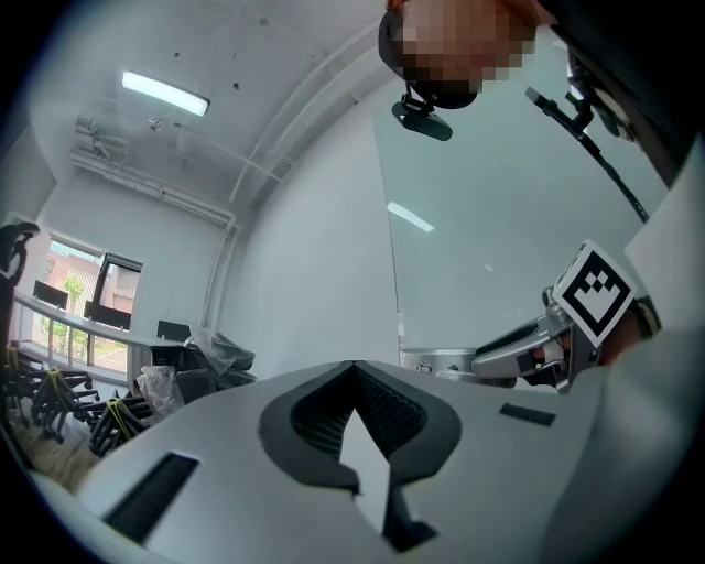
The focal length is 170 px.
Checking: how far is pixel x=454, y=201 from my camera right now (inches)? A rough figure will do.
14 in
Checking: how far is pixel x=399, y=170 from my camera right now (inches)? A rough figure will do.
20 in
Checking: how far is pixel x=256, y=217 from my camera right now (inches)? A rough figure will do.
116 in
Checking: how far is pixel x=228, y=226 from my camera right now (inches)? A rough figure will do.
96 in
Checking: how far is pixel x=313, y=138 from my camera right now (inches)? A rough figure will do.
73 in
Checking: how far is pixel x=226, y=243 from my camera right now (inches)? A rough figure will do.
100 in
